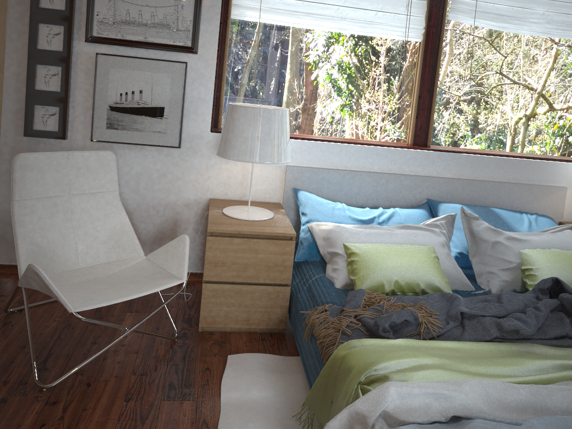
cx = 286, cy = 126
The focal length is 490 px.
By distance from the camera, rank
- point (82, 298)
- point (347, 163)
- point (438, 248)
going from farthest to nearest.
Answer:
point (347, 163)
point (438, 248)
point (82, 298)

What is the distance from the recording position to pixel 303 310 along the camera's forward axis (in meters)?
2.21

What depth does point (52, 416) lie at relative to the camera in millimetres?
1688

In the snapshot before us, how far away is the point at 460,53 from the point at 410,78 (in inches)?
14.9

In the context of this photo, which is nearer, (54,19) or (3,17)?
(3,17)

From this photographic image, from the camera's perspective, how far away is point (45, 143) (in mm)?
2771

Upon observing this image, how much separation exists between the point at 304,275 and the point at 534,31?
7.21 feet

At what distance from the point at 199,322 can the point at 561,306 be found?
1581 millimetres

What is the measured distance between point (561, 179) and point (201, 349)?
253cm

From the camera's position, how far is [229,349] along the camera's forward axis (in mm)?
2229

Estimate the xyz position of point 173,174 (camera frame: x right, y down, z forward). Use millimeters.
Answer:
(-666, 287, 2885)

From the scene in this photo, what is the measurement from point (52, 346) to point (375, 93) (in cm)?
223

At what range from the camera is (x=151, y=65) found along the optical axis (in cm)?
277

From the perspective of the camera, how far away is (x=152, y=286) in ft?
6.78

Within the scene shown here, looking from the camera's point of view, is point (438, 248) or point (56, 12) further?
point (56, 12)

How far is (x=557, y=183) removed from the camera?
3233 mm

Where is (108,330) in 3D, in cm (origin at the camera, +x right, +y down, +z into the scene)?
(-83, 96, 229)

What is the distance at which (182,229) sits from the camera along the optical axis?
292cm

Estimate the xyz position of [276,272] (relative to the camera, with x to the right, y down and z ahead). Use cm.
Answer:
(-5, 71, 237)

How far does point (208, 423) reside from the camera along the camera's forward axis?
1734mm

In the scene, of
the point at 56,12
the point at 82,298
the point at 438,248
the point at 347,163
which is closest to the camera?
the point at 82,298

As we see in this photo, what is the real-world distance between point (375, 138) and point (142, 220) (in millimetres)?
1542

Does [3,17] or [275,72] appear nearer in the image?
[3,17]
